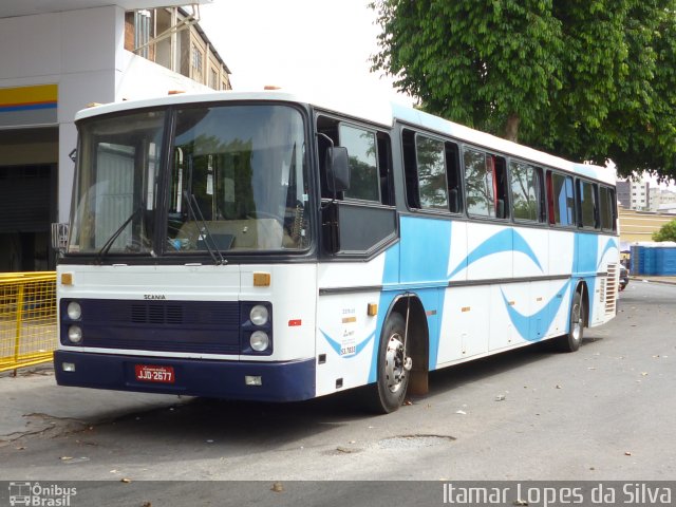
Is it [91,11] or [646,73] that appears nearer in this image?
[91,11]

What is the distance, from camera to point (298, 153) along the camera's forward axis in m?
7.66

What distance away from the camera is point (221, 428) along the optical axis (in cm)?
864

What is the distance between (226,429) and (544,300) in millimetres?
6894

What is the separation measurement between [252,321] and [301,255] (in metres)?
0.69

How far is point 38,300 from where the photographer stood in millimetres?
10961

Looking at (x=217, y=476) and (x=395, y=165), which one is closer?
(x=217, y=476)

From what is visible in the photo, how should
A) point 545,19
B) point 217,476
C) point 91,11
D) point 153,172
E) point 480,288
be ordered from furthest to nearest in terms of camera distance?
1. point 545,19
2. point 91,11
3. point 480,288
4. point 153,172
5. point 217,476

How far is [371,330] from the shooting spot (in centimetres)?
866

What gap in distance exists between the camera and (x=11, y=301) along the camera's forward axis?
10.5m

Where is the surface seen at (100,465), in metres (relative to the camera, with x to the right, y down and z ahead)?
(-1.90, 1.70, 7.12)

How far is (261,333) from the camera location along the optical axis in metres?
7.41

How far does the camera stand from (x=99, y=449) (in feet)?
25.4

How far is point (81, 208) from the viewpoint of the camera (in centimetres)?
840

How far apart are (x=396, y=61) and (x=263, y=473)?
61.5 ft

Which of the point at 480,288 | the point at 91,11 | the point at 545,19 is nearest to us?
the point at 480,288

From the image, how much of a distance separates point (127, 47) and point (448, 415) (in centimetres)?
1167

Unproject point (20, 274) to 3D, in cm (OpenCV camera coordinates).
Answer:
(-383, 25, 1072)

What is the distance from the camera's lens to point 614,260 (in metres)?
18.0

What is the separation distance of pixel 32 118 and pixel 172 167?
34.5 ft

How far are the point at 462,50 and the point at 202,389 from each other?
1617 centimetres

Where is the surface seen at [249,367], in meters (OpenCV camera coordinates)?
(-0.73, 0.94, 7.39)

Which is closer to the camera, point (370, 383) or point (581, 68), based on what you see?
point (370, 383)
